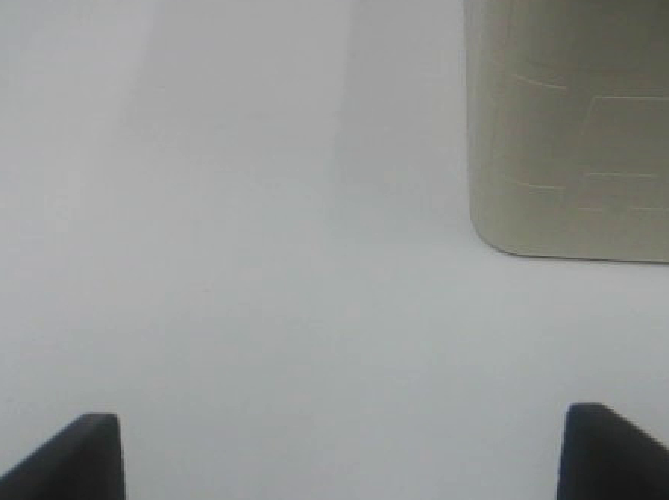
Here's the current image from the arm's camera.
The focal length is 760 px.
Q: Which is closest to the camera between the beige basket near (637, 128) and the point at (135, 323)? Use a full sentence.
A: Between the beige basket near (637, 128) and the point at (135, 323), the one that comes first in depth is the beige basket near (637, 128).
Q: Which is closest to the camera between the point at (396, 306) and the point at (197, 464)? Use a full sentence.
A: Between the point at (396, 306) and the point at (197, 464), the one that comes first in depth is the point at (197, 464).
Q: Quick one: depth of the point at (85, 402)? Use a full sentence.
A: In camera coordinates, the point at (85, 402) has a depth of 15.8 inches.
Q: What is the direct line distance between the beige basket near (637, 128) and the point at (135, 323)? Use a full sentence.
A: A string stretched from the beige basket near (637, 128) to the point at (135, 323) would measure 11.3 inches.
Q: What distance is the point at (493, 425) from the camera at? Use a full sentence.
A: The point at (493, 425) appears at a camera distance of 15.3 inches.
